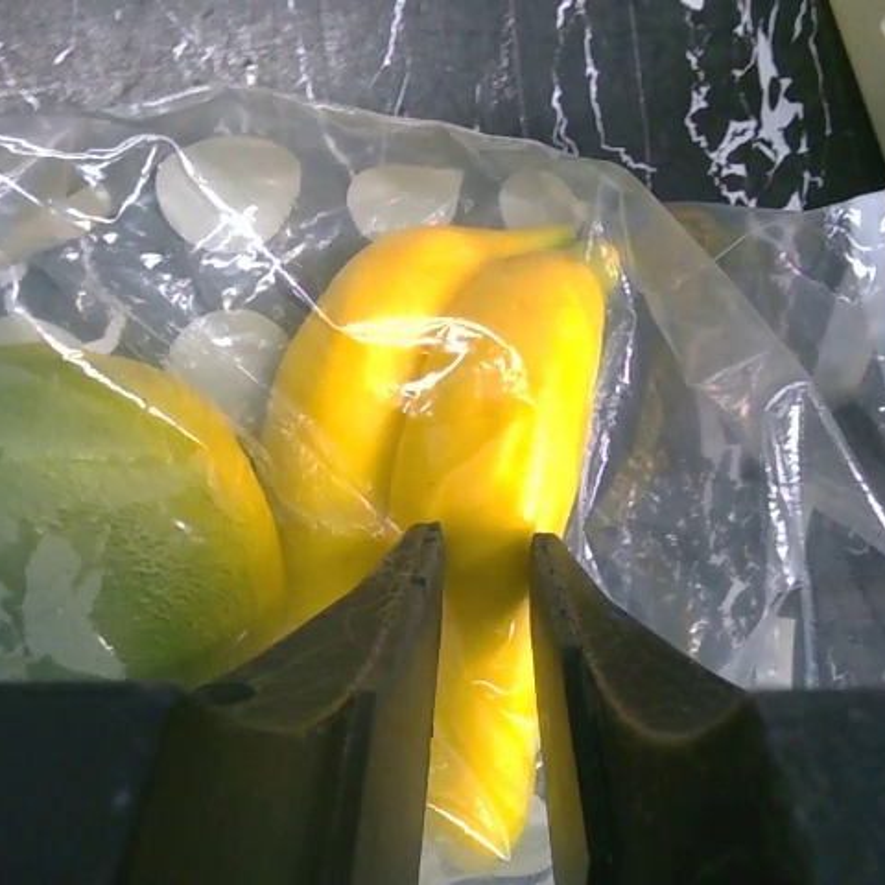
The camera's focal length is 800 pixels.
If this photo were cut into a left photo and a right photo, which one, right or left, would the green fruit at column 28, row 511 mostly fit into?
left
From the camera's angle, does the green fruit at column 28, row 511 head right if it's pushed at the yellow banana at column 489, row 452?
yes
